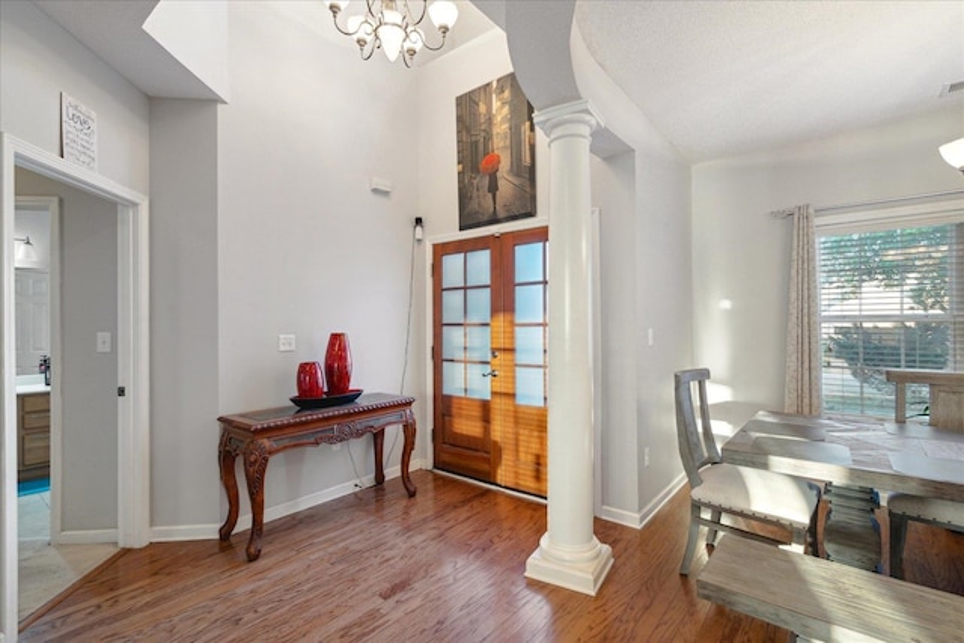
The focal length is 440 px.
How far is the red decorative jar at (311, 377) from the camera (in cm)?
288.7
